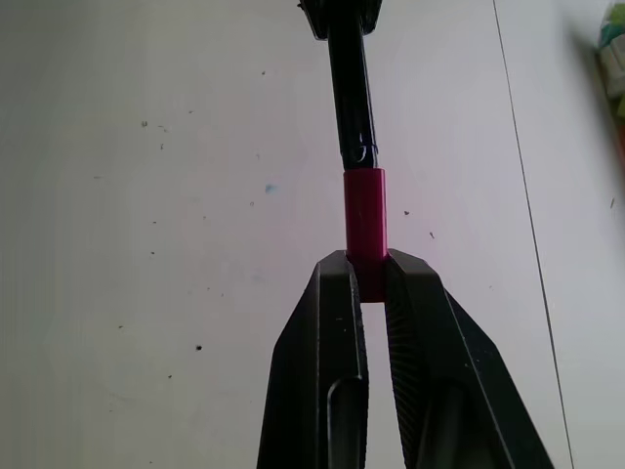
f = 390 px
Input: So how far away from us is the cap at 363,223 in this picture?
Output: 10 centimeters
Input: So how far away from us is the surface at 139,308 in this picture?
Output: 13 centimeters
Input: So how far away from us is the surface at 168,425 in this picture?
Output: 13 centimeters
